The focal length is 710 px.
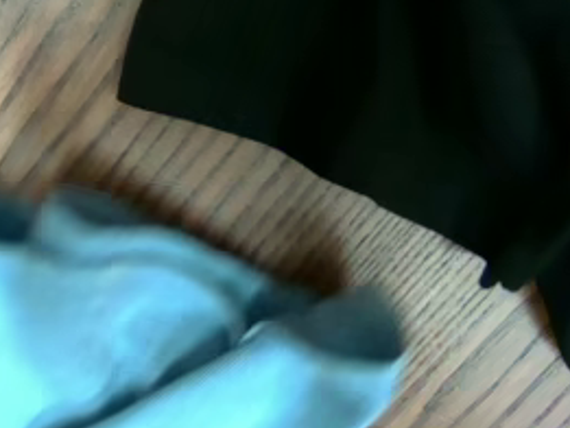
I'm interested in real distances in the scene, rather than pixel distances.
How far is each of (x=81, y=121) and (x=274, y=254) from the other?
6.8cm

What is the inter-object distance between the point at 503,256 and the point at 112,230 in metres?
0.11

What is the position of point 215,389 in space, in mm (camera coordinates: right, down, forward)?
(-20, 50, 202)

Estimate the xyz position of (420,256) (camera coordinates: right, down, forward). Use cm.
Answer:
(3.9, 1.3, 22.0)

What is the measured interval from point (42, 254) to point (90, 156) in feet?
0.10

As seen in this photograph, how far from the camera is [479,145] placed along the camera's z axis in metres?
0.19

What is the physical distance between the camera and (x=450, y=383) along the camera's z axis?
23.8 centimetres

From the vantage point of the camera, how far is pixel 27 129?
0.618ft

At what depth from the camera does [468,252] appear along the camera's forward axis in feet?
0.73

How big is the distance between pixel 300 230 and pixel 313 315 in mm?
25

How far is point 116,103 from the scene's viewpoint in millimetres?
190

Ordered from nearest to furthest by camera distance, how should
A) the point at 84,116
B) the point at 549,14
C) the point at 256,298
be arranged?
the point at 549,14 < the point at 84,116 < the point at 256,298

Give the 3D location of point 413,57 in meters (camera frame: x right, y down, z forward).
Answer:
(0.030, -0.038, 0.179)

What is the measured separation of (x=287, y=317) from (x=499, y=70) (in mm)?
88

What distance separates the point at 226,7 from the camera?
181 mm

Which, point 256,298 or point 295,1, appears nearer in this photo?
point 295,1

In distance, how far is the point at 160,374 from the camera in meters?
0.21

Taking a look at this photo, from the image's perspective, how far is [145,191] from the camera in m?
0.20

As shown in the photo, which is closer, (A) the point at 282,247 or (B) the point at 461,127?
(B) the point at 461,127

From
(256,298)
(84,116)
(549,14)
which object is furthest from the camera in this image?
(256,298)

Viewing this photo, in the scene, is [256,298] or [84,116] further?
[256,298]

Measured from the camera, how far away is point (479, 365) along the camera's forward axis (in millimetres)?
237
